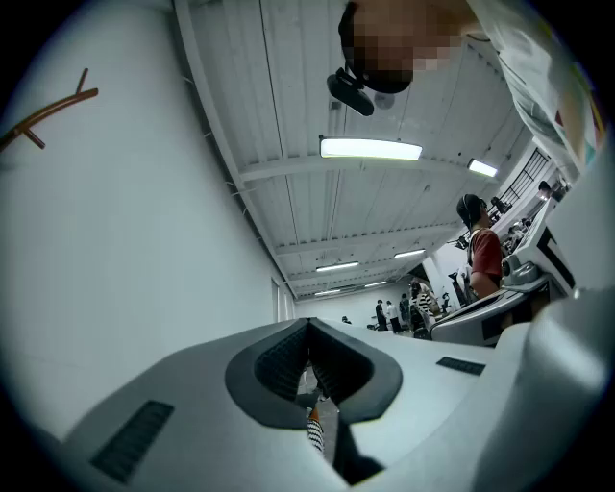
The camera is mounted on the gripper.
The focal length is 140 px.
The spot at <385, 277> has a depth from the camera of 5.60 meters.
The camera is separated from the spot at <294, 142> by 1.43 meters.
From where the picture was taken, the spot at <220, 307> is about 1.11 meters away.
